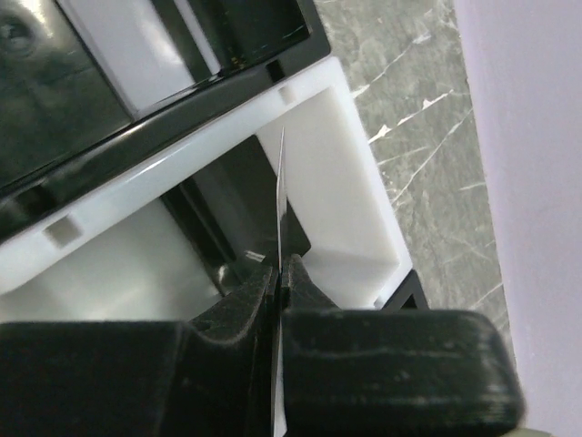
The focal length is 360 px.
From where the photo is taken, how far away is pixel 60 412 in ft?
0.095

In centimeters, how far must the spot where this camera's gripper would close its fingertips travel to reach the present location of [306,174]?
6.5

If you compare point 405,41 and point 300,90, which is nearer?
point 300,90

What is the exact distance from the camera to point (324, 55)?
0.493 feet

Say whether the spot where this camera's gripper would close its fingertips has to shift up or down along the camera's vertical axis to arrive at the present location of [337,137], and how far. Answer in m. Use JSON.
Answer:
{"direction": "up", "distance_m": 0.053}

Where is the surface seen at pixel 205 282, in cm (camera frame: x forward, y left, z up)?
(20.4, 5.2, -3.8)

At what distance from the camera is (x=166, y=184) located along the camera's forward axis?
0.110 meters

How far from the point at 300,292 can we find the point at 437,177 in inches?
11.99

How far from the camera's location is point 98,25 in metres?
0.161

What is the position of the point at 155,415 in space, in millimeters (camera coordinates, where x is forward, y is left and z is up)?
(30, 12, -17)

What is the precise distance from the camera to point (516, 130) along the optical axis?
1.330 ft

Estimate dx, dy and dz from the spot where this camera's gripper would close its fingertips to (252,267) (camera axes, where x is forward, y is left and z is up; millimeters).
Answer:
(67, 24, -14)

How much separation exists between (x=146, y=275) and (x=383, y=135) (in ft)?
0.707

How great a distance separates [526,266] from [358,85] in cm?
36.6

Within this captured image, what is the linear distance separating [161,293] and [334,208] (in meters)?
0.104

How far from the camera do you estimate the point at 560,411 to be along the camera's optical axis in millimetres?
540

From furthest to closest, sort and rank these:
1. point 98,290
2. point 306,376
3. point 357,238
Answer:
point 357,238, point 98,290, point 306,376

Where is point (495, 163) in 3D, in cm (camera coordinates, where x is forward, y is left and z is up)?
(43.5, -24.2, 6.4)

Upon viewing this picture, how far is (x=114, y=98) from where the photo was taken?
0.167m

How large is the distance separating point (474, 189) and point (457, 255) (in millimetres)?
80

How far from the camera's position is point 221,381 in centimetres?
5.1

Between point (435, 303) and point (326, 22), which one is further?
point (435, 303)

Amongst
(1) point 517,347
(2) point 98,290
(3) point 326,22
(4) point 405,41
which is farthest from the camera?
(1) point 517,347

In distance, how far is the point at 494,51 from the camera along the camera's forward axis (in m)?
0.384

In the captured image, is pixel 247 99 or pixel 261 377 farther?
pixel 247 99

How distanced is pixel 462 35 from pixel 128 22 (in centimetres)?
34.5

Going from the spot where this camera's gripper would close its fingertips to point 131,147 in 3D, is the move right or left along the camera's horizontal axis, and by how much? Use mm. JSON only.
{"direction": "left", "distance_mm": 46}
